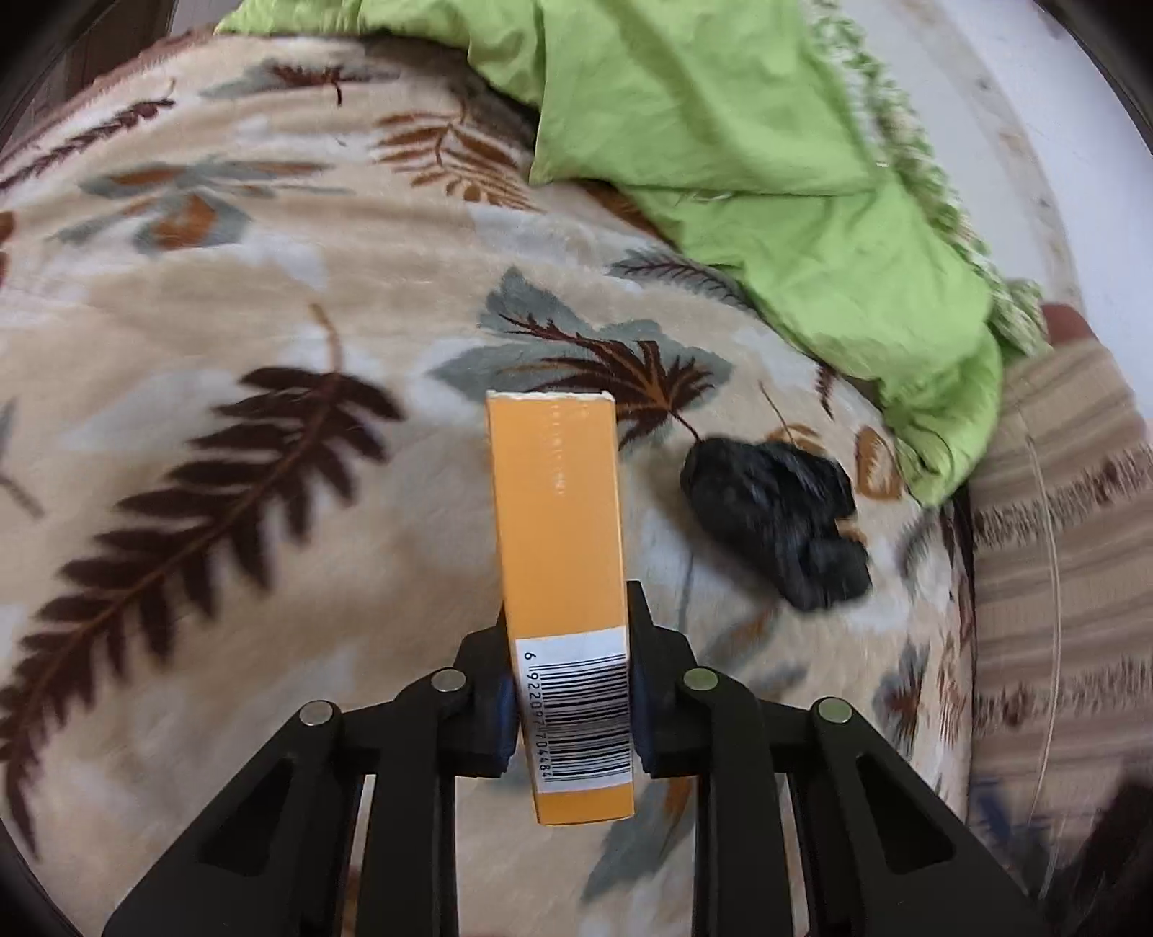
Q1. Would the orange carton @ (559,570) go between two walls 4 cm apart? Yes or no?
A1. yes

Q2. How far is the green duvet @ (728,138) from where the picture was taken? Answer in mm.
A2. I'd estimate 243 mm.

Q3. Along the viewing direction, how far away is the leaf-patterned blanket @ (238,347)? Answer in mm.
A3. Looks like 119 mm.

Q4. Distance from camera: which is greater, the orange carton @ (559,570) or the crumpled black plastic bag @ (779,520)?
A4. The crumpled black plastic bag.

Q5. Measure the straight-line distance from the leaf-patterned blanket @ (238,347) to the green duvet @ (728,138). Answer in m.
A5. About 0.337 m, straight-line.

